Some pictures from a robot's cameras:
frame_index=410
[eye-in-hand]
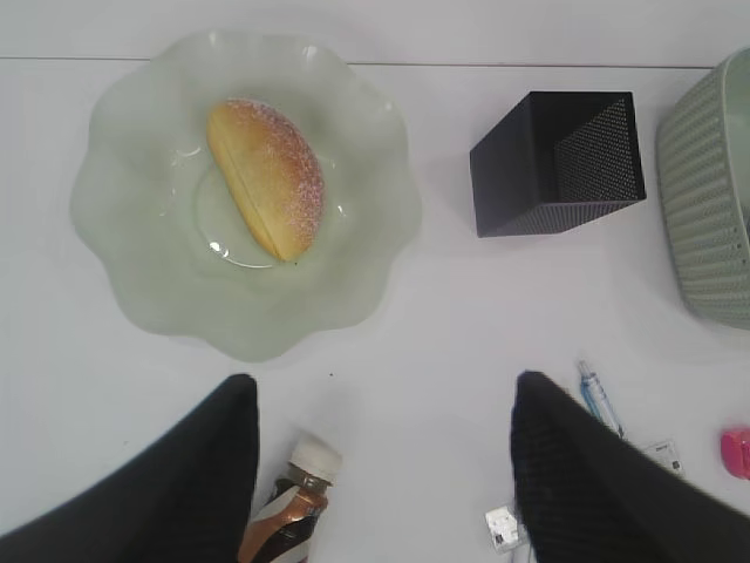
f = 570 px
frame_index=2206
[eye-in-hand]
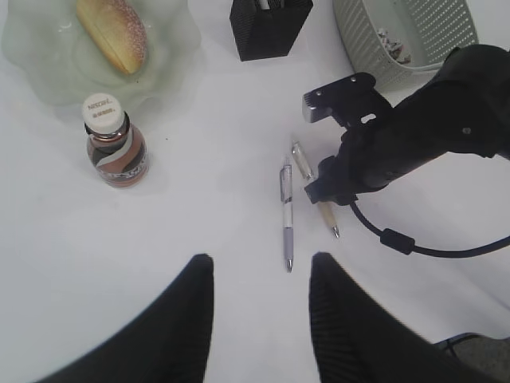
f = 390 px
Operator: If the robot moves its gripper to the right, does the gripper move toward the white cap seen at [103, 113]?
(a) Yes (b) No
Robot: b
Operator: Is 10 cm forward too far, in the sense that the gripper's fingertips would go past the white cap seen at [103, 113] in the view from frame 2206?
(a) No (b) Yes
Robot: a
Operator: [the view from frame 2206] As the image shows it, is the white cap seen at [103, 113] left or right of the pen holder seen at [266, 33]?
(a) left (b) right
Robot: a
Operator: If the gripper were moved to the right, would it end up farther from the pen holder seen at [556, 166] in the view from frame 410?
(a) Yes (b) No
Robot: b
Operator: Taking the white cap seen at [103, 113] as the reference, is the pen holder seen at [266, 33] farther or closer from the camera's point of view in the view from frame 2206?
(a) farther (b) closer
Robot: a
